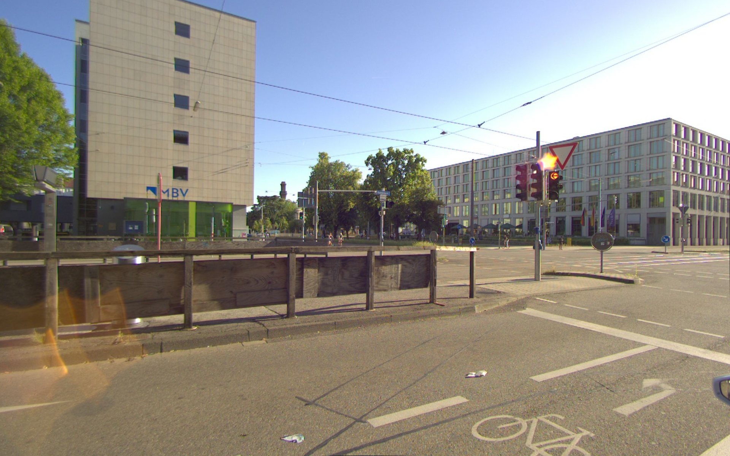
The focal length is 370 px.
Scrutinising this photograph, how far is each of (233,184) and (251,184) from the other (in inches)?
69.9

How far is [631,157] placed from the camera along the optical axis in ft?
246

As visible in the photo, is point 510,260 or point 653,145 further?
point 653,145

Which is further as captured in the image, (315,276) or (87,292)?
(315,276)

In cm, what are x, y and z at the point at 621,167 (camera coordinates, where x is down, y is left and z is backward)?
(-1236, -5172, -7630)

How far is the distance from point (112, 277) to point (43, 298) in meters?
0.67

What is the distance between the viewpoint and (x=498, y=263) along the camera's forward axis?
17.1 metres

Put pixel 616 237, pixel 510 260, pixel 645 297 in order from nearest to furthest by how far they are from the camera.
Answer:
pixel 645 297 < pixel 510 260 < pixel 616 237

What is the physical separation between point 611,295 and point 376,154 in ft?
189

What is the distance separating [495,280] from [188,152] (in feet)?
112

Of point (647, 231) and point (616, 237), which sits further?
point (647, 231)

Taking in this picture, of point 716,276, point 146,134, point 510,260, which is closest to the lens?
point 716,276

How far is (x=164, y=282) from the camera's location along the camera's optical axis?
16.2 ft

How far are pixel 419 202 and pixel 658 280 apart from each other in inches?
1877

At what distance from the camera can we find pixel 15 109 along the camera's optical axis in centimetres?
2202

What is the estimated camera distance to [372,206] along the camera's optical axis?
6997 centimetres

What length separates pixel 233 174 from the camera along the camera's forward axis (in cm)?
3822

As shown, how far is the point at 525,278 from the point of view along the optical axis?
11.1 m

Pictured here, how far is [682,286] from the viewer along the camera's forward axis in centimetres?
1055

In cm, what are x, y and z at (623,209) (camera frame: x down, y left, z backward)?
(-417, -5179, -7574)

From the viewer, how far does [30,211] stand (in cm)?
5533

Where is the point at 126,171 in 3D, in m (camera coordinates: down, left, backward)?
(-5.11, 21.62, -33.54)

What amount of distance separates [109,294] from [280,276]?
216 cm
